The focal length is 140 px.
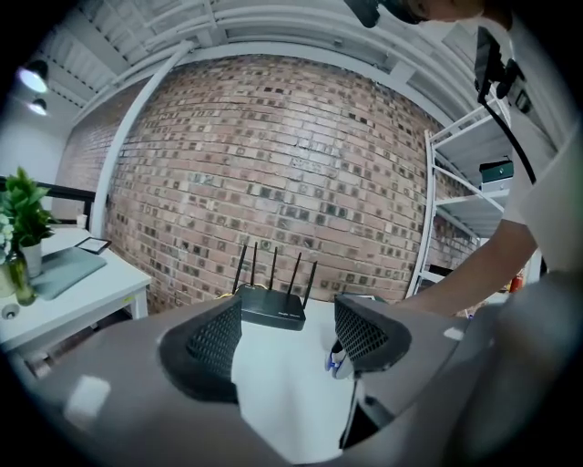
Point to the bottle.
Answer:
(335,363)

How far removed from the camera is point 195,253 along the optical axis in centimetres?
60.8

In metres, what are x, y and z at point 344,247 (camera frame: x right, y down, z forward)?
(0.257, 0.080, 0.635)

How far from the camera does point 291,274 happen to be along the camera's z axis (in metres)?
0.627

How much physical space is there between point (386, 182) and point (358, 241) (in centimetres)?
36.7

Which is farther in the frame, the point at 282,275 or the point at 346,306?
the point at 282,275

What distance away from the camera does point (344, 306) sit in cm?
7.6

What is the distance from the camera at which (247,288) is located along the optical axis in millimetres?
495

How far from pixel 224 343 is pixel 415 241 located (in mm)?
976

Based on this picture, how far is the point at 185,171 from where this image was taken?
59.7 centimetres

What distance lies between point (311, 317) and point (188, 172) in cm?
90.5

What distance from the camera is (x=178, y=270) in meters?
0.605

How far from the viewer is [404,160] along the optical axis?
646 millimetres

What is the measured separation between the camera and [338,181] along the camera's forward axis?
63.1 centimetres

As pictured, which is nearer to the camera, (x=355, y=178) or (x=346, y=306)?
(x=346, y=306)

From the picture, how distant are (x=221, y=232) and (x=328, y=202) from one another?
525 mm

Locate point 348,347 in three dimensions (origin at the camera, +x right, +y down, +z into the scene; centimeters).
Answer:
(3.6, 7.3, 6.7)

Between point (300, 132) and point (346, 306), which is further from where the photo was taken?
point (300, 132)
